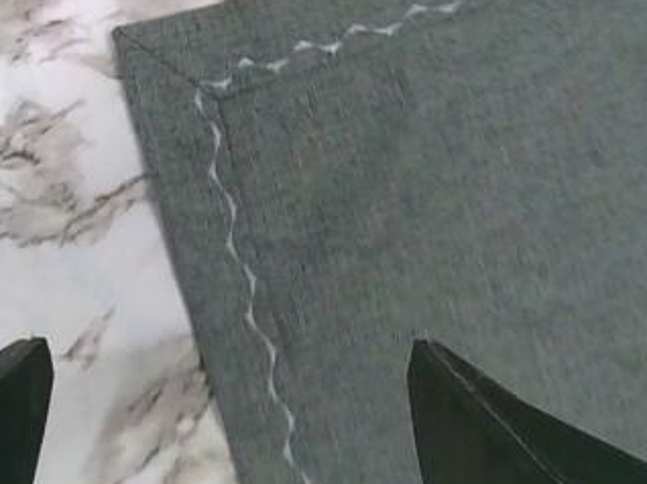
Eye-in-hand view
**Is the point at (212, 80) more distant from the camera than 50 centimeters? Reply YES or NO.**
NO

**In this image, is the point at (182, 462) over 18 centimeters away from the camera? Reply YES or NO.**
YES

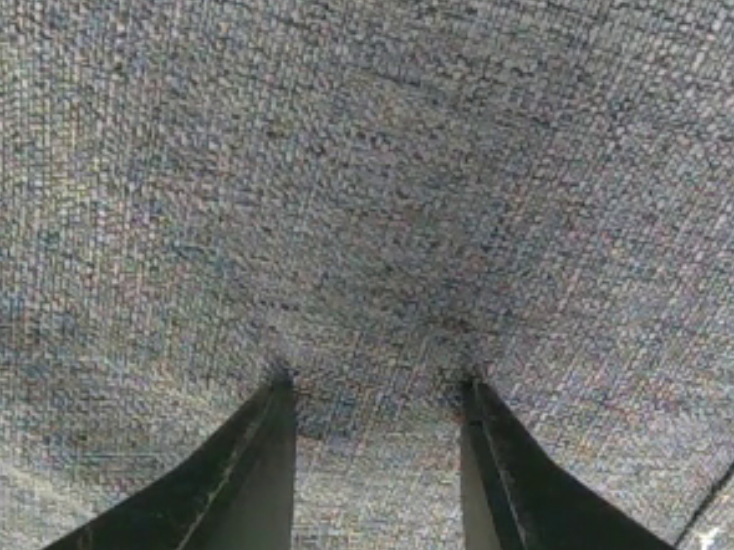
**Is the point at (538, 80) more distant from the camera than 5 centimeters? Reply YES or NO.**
YES

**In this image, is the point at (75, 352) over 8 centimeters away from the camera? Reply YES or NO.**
YES

